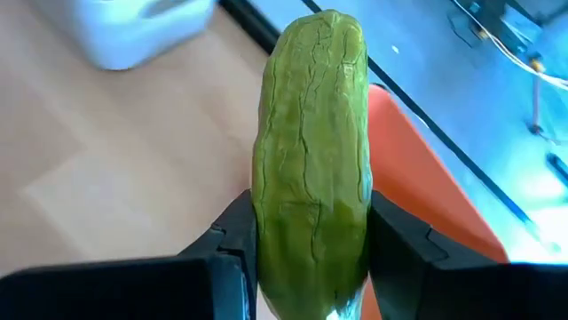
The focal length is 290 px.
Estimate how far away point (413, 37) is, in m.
2.024
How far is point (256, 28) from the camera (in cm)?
30.4
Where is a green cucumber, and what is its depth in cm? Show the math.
Pixel: (311, 151)
Endpoints: (253, 164), (369, 164)
Apparent span = 369 - 253 = 116 px
Actual span ≈ 3.5 cm
Depth = focal length * actual span / apparent span = 290 * 3.5 / 116 = 8.8 cm
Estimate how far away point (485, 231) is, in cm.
23.3
